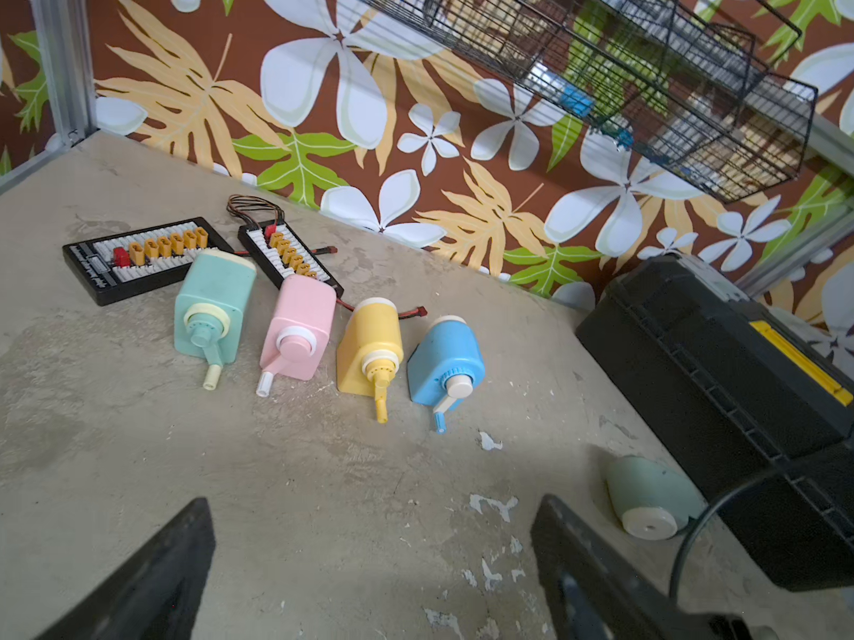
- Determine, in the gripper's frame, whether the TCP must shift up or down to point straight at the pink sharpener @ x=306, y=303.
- The gripper should go down.
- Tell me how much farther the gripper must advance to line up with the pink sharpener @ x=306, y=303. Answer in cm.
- 23.5 cm along the approach axis.
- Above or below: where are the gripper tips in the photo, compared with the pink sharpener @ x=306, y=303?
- In the photo, the gripper tips are below the pink sharpener @ x=306, y=303.
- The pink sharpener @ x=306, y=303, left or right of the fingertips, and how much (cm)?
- 6.6 cm left, roughly.
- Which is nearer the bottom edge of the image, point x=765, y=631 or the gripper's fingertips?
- Point x=765, y=631 is nearer the bottom of the image than the gripper's fingertips.
